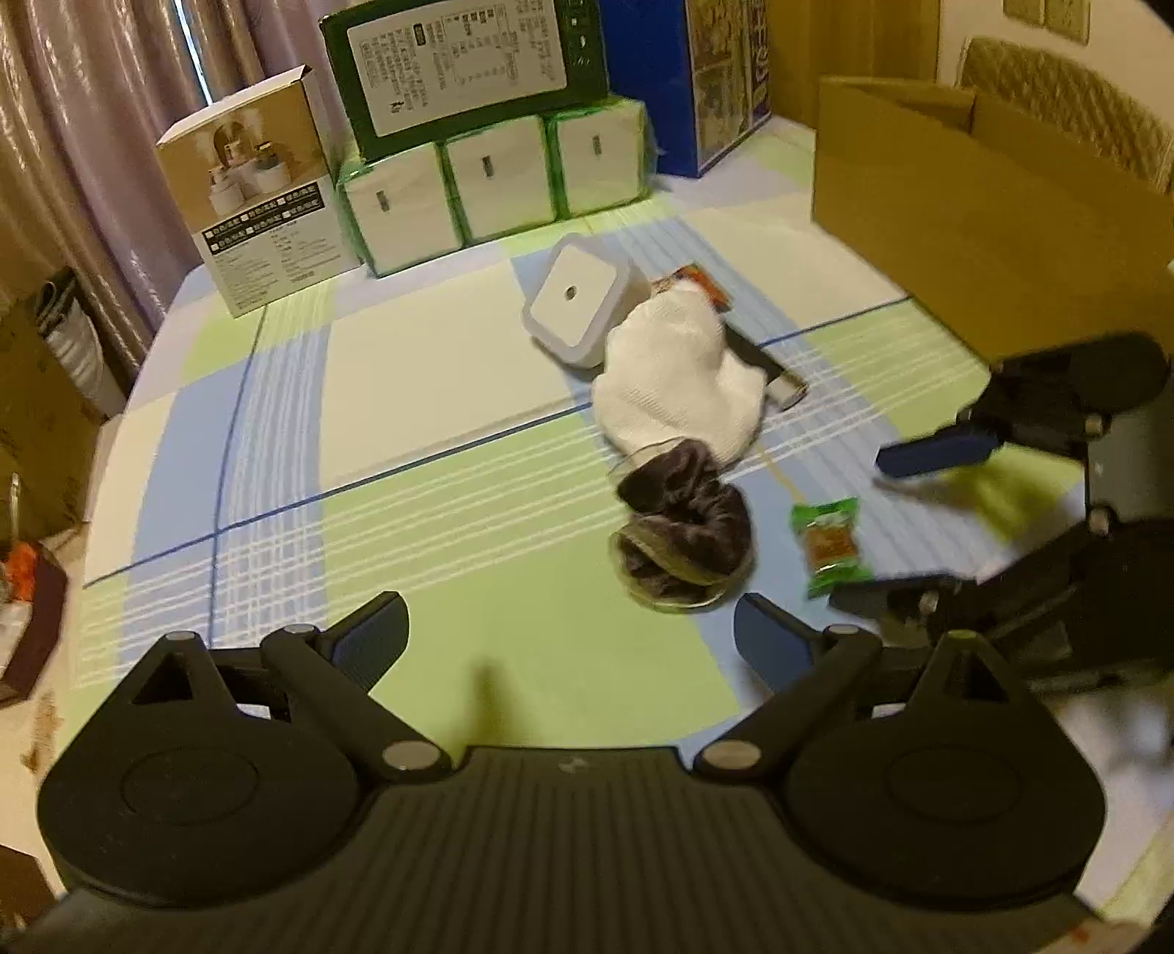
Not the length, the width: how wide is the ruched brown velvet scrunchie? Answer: 55 mm
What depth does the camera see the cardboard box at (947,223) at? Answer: Its depth is about 254 mm.
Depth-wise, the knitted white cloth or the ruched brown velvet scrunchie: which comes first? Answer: Pretty sure it's the ruched brown velvet scrunchie.
